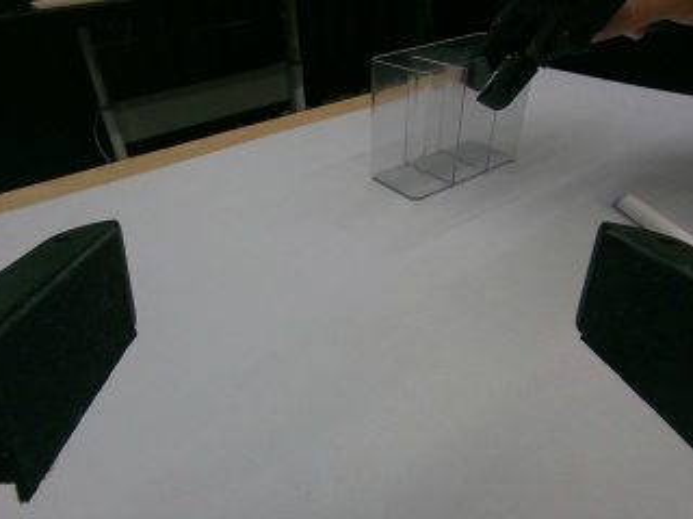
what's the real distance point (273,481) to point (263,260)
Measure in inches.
~6.5 inches
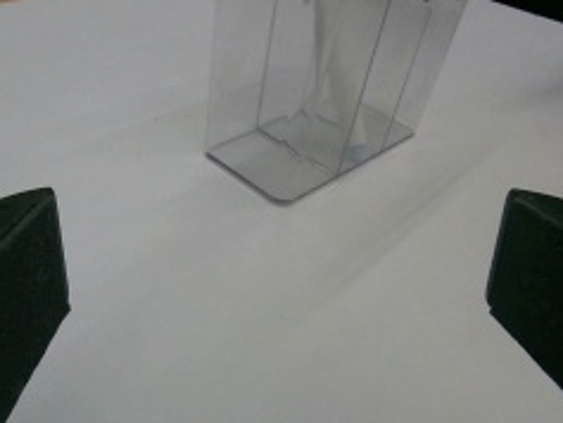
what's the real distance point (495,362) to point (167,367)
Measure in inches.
~4.8 inches
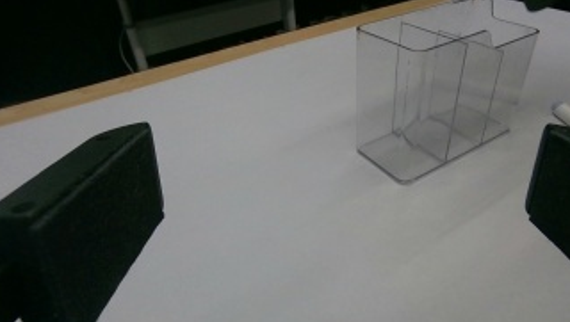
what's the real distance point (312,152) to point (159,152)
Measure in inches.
~5.4 inches
